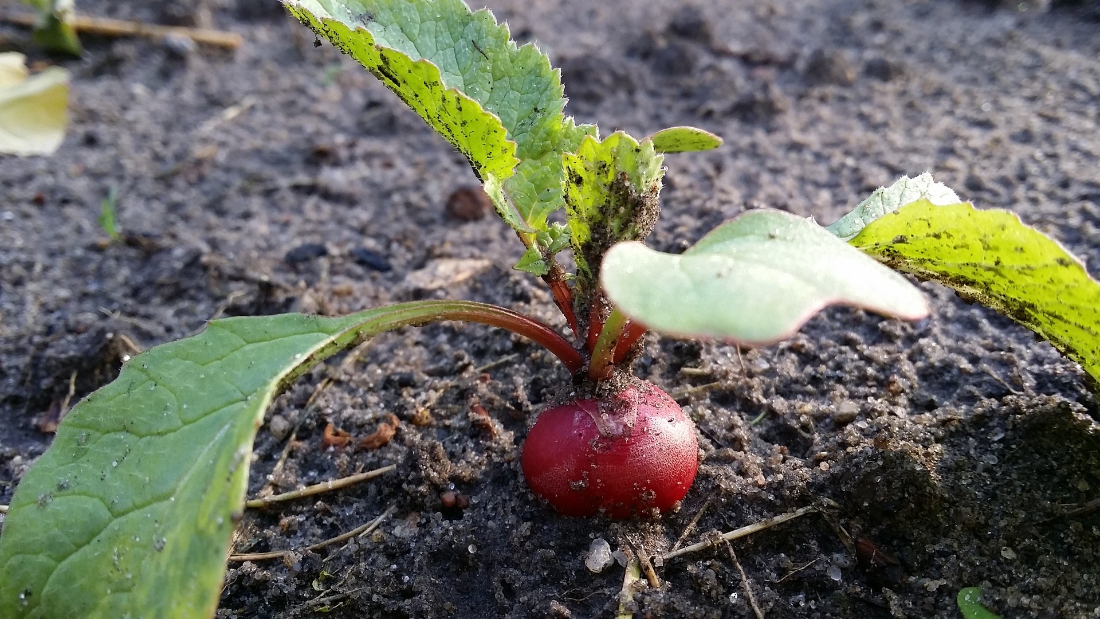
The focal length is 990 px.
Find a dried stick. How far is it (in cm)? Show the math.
Location: (325, 543)
Edge pixels: (228, 559), (395, 510)
Size in the image = √((395 − 228)² + (559 − 510)²) = 174 px
Physical size ≈ 2.7 cm
Depth = focal length × physical size / size in the image = 990 × 2.7 / 174 = 15.4 cm
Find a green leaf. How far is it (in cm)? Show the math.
Location: (751, 280)
Edge pixels: (604, 284), (914, 286)
Size in the image = √((914 − 604)² + (286 − 284)²) = 310 px
Physical size ≈ 3.4 cm
Depth = focal length × physical size / size in the image = 990 × 3.4 / 310 = 10.9 cm
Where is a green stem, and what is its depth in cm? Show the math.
Location: (484, 318)
Edge pixels: (392, 305), (583, 358)
Size in the image = √((583 − 392)² + (358 − 305)²) = 198 px
Physical size ≈ 2.9 cm
Depth = focal length × physical size / size in the image = 990 × 2.9 / 198 = 14.5 cm
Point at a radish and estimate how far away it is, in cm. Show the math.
Location: (613, 454)
Edge pixels: (522, 465), (696, 443)
Size in the image = √((696 − 522)² + (465 − 443)²) = 175 px
Physical size ≈ 2.5 cm
Depth = focal length × physical size / size in the image = 990 × 2.5 / 175 = 14.1 cm
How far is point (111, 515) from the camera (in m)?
0.124
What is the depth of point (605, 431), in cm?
14.0
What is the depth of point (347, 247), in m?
0.221
